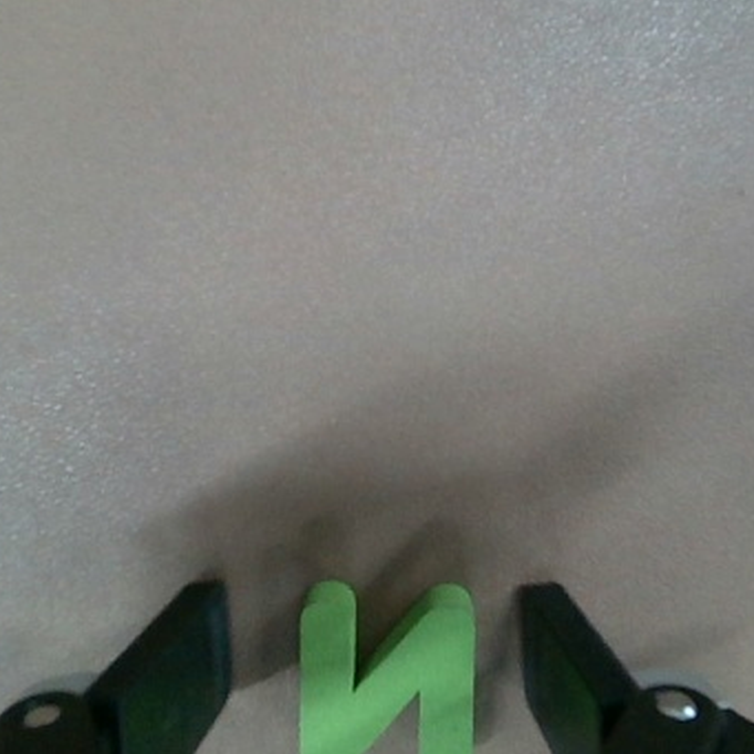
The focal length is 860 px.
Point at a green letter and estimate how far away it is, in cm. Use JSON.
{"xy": [423, 662], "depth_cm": 14.4}
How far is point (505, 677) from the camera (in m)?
0.151
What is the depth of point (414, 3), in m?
0.142
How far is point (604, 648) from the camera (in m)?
0.125
